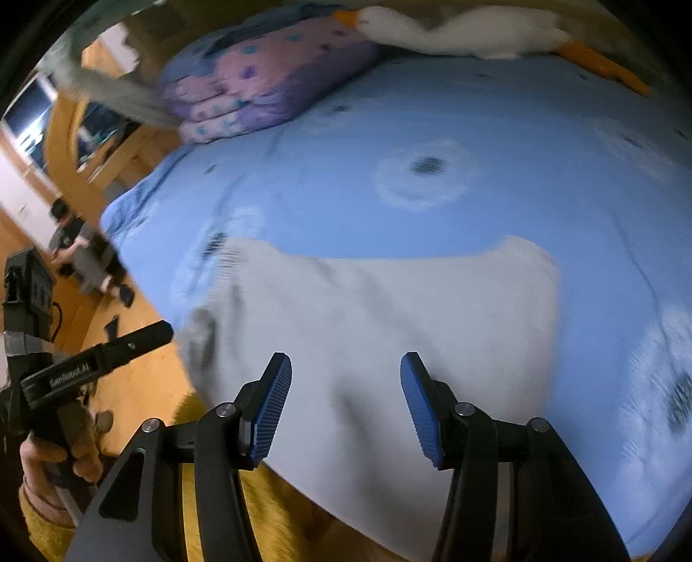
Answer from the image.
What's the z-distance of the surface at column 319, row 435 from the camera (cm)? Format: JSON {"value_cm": 14.6}
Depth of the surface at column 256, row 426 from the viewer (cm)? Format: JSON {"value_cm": 6.9}
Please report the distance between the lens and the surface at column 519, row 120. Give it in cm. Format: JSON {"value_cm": 27.6}
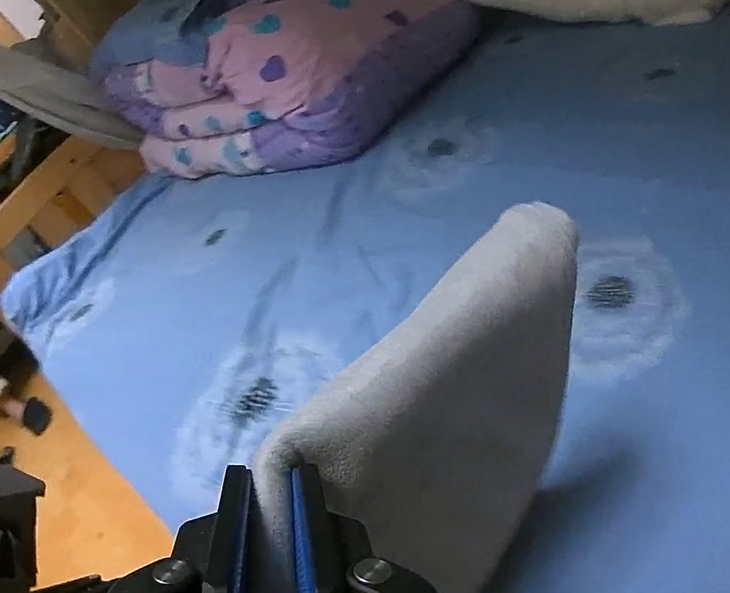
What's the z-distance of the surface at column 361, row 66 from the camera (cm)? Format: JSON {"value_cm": 63.8}
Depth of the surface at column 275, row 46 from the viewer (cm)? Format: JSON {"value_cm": 61.4}
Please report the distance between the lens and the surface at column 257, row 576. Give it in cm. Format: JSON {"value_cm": 8.8}
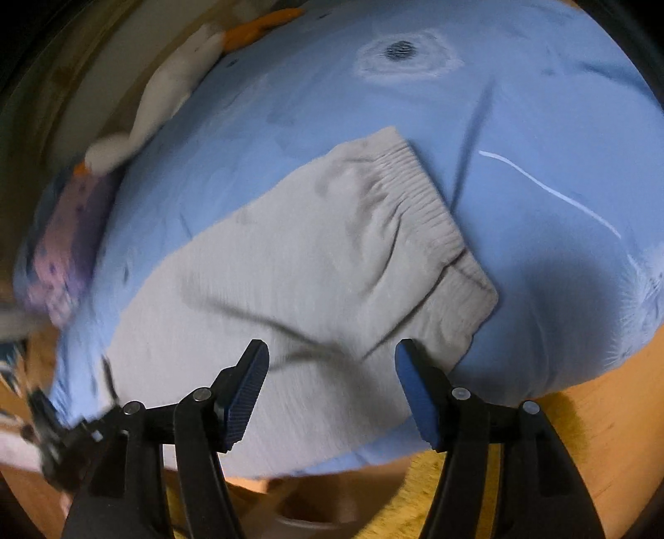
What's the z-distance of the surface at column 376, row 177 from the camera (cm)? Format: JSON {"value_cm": 14.9}
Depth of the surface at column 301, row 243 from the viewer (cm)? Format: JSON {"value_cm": 16.5}
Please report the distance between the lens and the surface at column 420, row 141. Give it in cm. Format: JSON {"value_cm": 17.1}
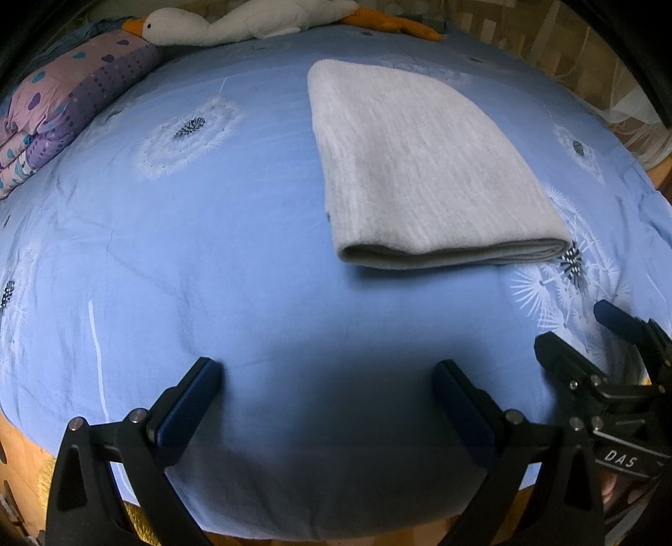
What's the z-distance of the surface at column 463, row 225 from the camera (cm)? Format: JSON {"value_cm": 9.6}
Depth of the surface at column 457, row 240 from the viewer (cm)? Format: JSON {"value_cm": 9.3}
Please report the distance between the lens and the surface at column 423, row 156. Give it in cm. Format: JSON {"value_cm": 11.5}
